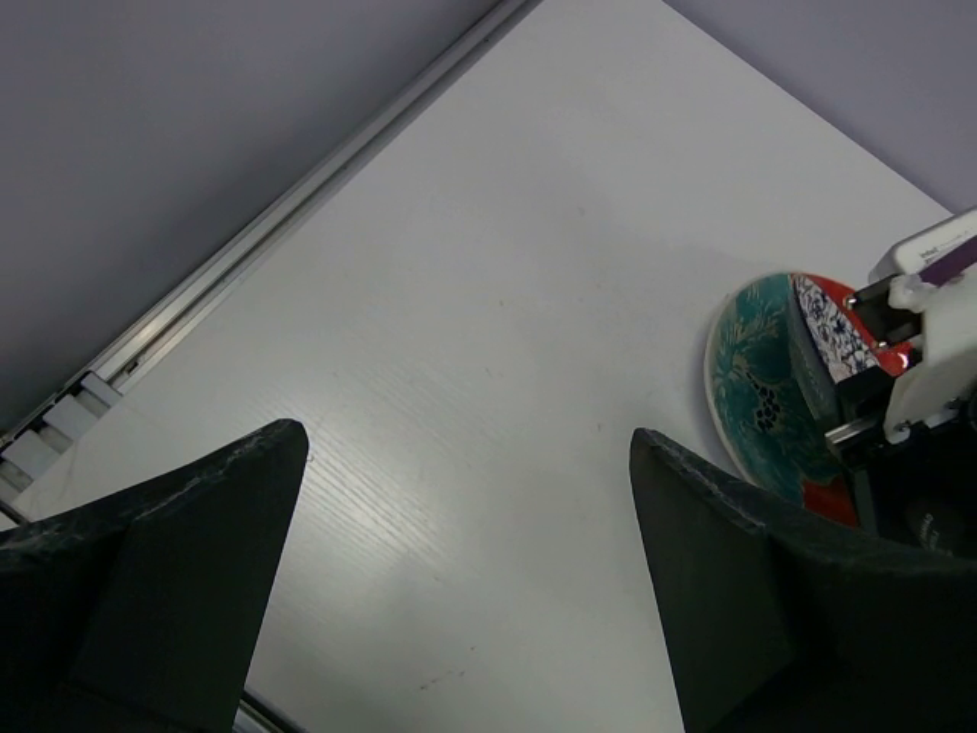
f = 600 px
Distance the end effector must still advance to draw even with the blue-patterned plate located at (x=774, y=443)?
About 16.2 cm
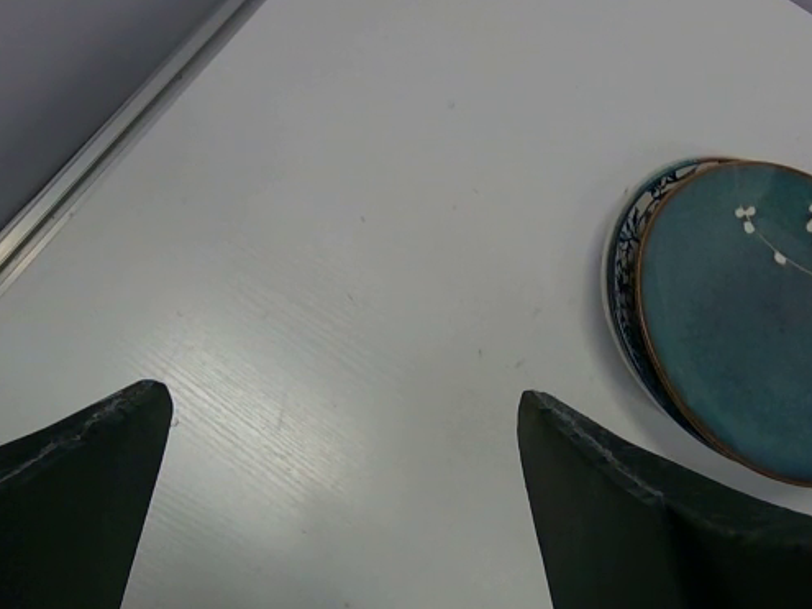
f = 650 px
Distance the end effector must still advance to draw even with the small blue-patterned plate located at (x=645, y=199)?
About 25.6 cm
